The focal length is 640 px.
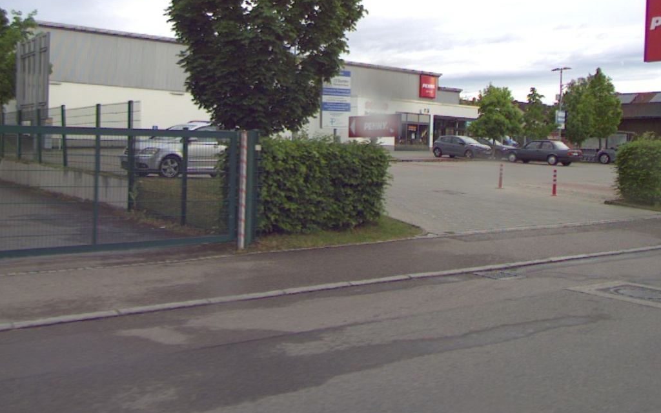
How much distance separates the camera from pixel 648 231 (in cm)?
1313

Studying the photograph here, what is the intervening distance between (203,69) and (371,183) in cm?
388

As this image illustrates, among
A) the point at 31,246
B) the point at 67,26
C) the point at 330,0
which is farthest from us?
the point at 67,26

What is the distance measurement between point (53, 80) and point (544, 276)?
3968 cm

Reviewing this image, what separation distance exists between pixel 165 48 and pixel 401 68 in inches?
958

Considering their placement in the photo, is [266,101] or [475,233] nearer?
[475,233]

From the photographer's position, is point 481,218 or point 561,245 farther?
point 481,218

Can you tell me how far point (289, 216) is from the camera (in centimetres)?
1098

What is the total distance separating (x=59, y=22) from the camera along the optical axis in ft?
133

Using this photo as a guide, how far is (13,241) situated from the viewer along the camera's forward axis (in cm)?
754

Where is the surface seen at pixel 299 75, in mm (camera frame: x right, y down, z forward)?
(-614, -2487, 12412)

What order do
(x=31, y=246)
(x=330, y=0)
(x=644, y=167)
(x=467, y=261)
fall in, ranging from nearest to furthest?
(x=31, y=246), (x=467, y=261), (x=330, y=0), (x=644, y=167)

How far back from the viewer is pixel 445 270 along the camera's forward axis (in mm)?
8792

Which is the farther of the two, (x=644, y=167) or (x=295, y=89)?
(x=644, y=167)

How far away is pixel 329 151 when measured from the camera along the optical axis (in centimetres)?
1123

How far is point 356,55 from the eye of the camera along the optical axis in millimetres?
57026

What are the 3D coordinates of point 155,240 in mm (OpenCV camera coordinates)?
(-2599, 489, 9216)

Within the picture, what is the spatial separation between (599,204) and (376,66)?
143 ft

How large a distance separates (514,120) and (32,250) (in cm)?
3750

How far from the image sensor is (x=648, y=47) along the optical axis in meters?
20.1

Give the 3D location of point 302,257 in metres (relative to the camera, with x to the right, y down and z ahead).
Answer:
(-0.41, 0.66, 8.80)

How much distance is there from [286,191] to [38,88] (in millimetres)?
13341

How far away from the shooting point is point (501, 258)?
32.2 ft
